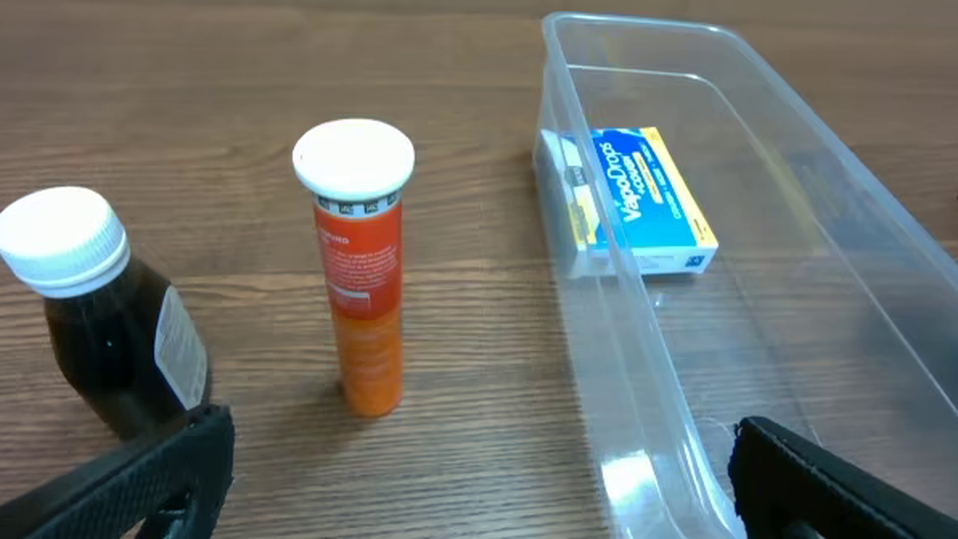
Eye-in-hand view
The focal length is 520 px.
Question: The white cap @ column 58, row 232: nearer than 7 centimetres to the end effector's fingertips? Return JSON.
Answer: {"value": false}

